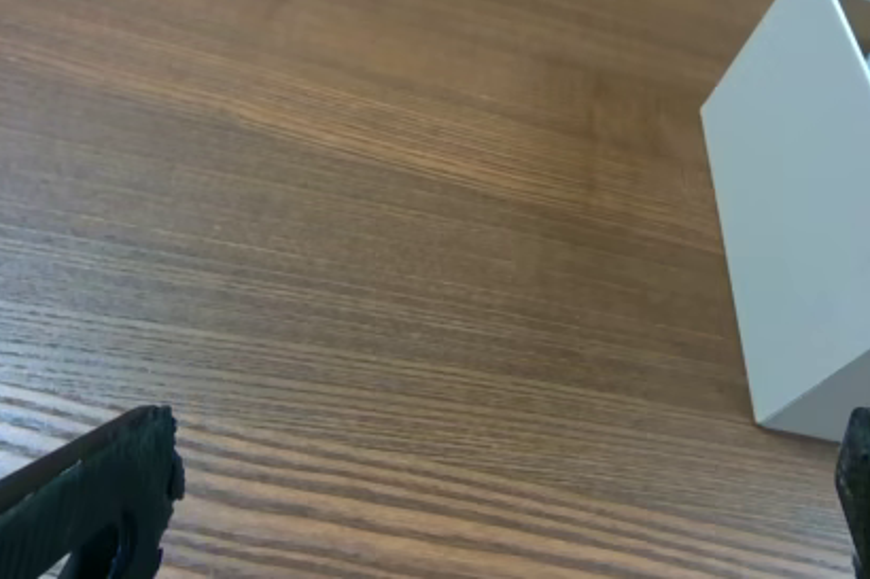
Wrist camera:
Before grasping the box at (851, 274), should you move the gripper right? (Y/N)
Answer: Y
Robot self-check: advance 30 cm in gripper direction; still short of the box at (851, 274)? (Y/N)
Answer: N
